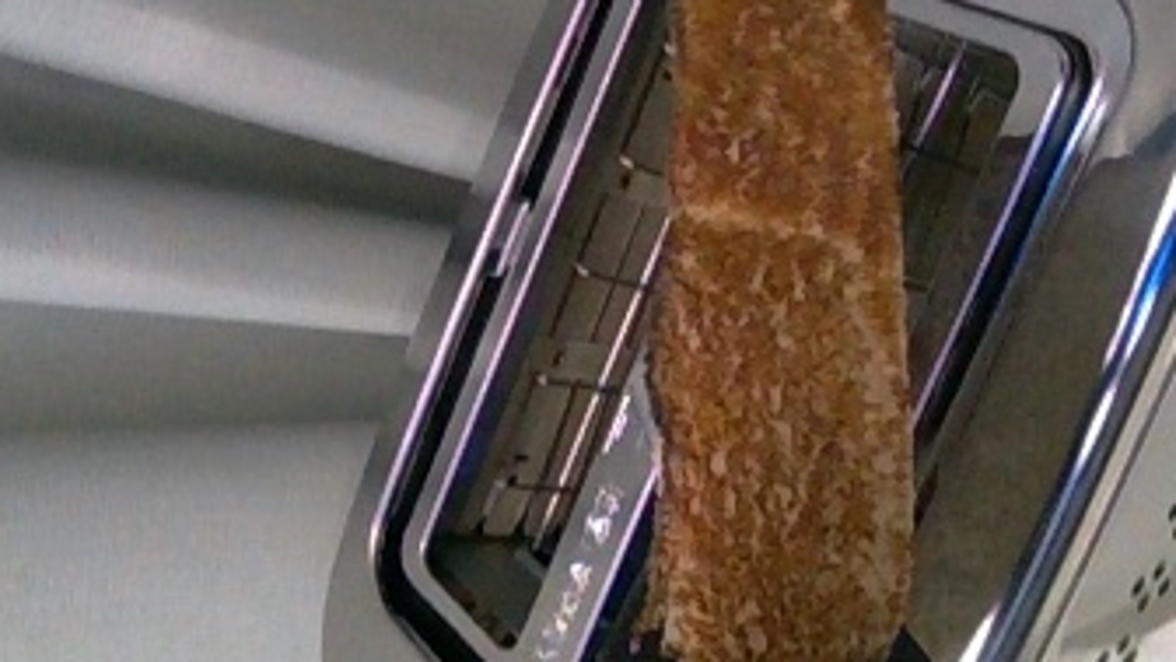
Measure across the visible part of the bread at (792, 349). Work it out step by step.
Real size: about 1.5 cm
Edges: (652, 348), (904, 351)
Apparent size = sqrt((904 - 652)^2 + (351 - 348)^2) = 252 px
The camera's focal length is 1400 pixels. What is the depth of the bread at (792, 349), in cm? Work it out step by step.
Distance from the camera = focal length * real size / apparent size = 1400 * 1.5 / 252 = 8.3 cm
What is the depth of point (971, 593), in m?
0.204
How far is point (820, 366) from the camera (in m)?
0.081
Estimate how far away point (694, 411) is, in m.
0.081
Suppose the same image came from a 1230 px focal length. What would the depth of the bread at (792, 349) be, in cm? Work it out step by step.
Distance from the camera = focal length * real size / apparent size = 1230 * 1.5 / 252 = 7.3 cm
